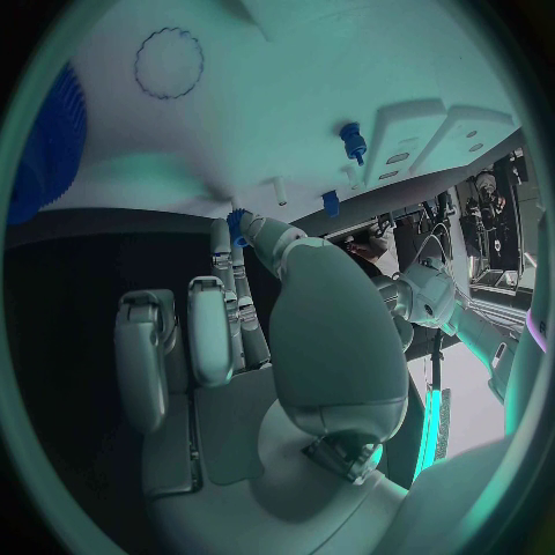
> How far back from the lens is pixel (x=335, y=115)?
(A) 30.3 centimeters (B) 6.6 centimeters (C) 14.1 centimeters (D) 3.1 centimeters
B
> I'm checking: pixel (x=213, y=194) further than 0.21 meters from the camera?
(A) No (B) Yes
A
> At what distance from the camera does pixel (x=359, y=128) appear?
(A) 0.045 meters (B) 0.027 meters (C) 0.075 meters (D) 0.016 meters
C
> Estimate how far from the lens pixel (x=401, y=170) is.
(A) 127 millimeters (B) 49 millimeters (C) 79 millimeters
A
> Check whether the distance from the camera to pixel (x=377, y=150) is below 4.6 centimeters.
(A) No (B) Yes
A
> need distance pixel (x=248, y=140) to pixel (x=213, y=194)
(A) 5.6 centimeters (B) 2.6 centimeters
A
